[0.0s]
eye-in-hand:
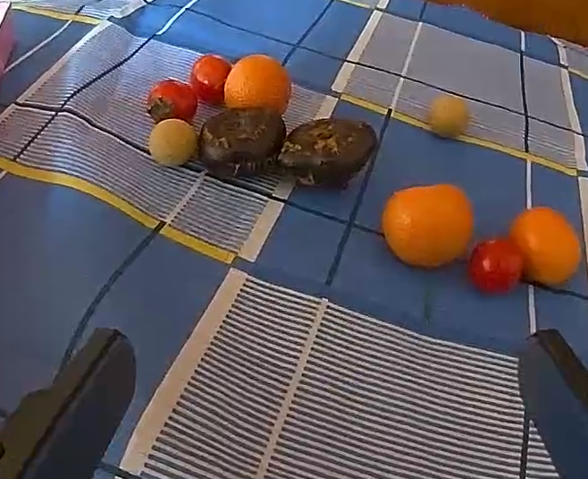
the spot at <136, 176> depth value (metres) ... 0.264
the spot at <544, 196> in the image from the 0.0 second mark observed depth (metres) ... 0.302
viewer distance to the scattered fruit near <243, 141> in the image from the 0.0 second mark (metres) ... 0.262
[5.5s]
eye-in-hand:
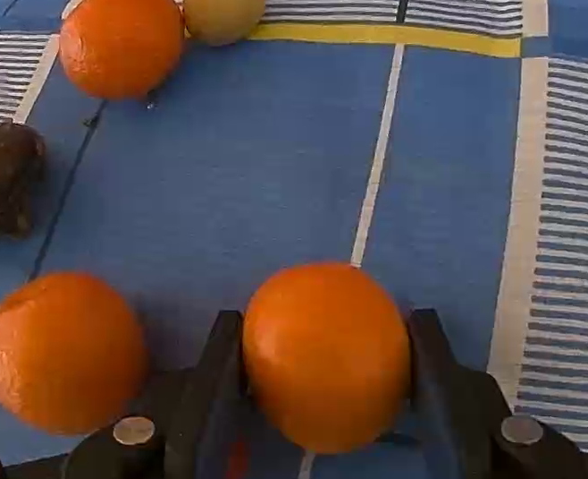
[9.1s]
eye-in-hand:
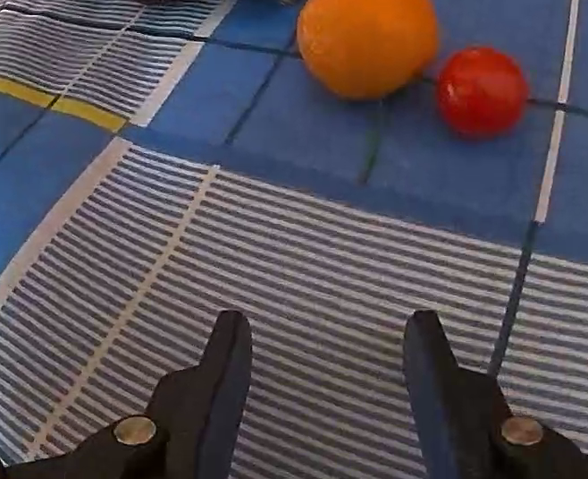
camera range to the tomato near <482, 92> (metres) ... 0.136
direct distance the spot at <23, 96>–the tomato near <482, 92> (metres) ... 0.176
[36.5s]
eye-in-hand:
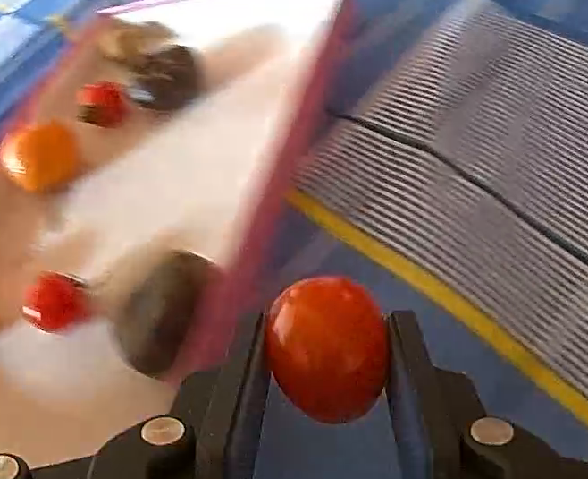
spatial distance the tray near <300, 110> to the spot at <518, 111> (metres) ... 0.097
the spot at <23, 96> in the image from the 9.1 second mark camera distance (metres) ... 0.201
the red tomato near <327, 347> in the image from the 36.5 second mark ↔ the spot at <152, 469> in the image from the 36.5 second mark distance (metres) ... 0.044
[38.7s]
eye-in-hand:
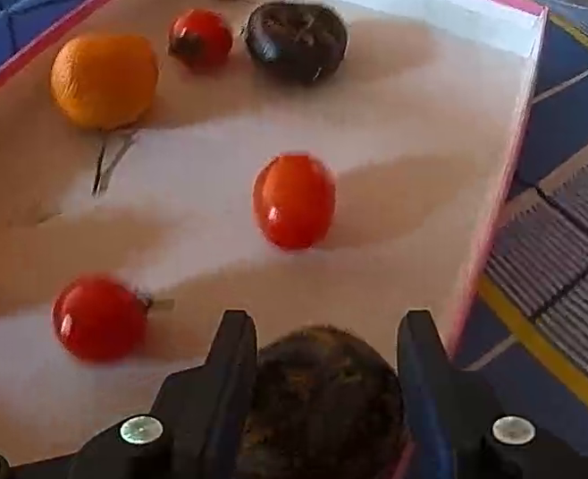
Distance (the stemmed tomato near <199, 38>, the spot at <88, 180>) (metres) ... 0.074
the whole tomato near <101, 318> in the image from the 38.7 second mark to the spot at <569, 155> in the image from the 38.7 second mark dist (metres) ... 0.184
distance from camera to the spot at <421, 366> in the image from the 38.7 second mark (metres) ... 0.099
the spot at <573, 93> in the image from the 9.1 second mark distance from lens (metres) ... 0.150
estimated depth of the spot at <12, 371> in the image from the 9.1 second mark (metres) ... 0.142
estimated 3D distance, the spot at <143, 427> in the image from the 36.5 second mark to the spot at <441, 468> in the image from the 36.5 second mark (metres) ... 0.046
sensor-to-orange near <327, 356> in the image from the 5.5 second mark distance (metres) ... 0.101
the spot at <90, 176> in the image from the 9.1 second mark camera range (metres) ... 0.175
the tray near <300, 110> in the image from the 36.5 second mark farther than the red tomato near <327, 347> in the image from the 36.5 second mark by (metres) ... 0.124
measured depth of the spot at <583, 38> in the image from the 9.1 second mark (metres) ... 0.158
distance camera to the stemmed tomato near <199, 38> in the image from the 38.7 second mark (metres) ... 0.214
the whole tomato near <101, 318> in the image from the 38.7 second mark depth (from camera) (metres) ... 0.138
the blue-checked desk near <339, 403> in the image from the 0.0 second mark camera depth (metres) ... 0.197
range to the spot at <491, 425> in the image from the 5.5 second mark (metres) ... 0.082
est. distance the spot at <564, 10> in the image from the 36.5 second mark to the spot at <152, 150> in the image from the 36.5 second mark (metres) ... 0.233
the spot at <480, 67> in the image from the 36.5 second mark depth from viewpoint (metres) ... 0.240
